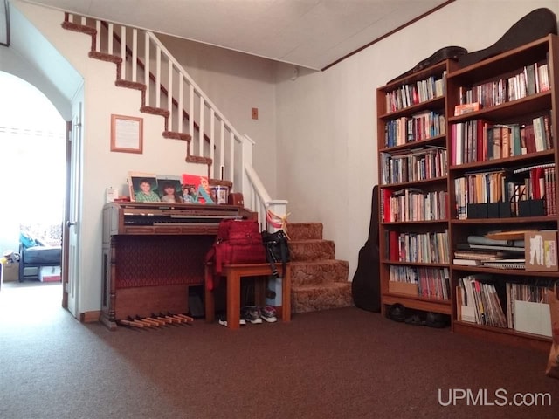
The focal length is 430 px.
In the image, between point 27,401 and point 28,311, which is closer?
point 27,401

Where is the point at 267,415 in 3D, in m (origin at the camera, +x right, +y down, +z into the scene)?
(-0.04, 0.78, 1.62)

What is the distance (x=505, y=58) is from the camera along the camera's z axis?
2.73 m

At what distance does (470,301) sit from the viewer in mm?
2889

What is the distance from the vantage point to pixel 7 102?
7633 millimetres

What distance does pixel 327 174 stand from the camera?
4676mm

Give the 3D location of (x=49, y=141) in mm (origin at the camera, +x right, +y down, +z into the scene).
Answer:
(-4348, -1279, 8094)

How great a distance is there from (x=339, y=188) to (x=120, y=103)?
2253mm

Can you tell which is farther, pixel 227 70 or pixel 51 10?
pixel 227 70

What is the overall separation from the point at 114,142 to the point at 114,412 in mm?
2528

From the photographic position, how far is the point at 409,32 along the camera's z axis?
3.72m

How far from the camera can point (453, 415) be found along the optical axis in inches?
63.0

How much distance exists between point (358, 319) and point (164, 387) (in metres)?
1.86

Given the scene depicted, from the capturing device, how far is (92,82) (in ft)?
11.8

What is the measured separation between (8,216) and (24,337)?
5.56 meters

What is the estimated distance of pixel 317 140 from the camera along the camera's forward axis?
4836 mm

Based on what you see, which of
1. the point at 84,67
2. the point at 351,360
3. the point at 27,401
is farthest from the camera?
the point at 84,67

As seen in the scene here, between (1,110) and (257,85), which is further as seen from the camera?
(1,110)

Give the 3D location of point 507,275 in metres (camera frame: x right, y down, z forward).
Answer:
(1.50, 0.43, 2.80)

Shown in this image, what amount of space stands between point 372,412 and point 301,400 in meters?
0.29

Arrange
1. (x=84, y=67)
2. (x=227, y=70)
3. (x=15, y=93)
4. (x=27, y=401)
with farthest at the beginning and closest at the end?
(x=15, y=93)
(x=227, y=70)
(x=84, y=67)
(x=27, y=401)

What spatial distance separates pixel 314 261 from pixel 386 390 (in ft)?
8.21

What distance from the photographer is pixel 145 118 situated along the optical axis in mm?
3795
